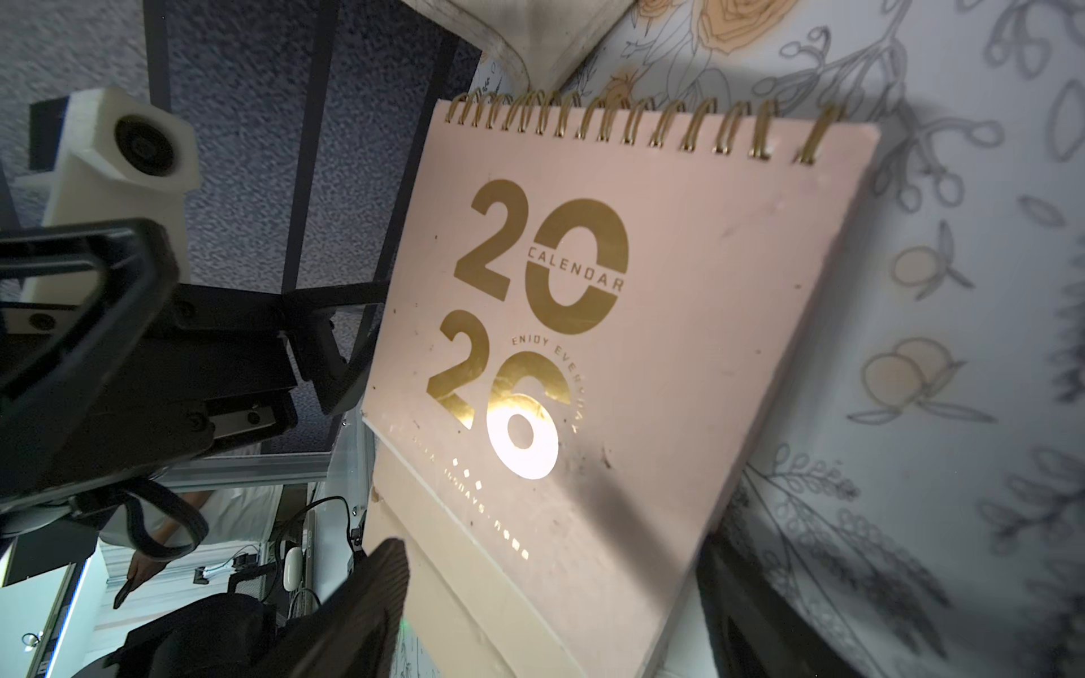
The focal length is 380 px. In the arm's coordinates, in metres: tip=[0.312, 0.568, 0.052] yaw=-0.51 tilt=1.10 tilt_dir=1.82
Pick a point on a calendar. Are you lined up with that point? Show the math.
Calendar: at (615, 353)
Going straight down, the gripper lands at: (601, 548)
Error right in the picture: about 0.012 m
Error up in the picture: about 0.048 m
Picture right, in the arm's axes = (cos(yaw), sin(yaw)) = (cos(-0.51), sin(-0.51)) = (0.873, -0.488)
Picture up, in the arm's axes = (-sin(yaw), cos(yaw)) = (0.488, 0.873)
Move = error right * picture right + error up * picture up = 0.012 * (0.873, -0.488) + 0.048 * (0.488, 0.873) = (0.034, 0.036) m
New position = tip + move = (0.312, 0.568) + (0.034, 0.036) = (0.346, 0.604) m
Length of the move = sqrt(0.034^2 + 0.036^2) = 0.050 m
Lined up (within 0.02 m)? 0.050 >= 0.02, so no
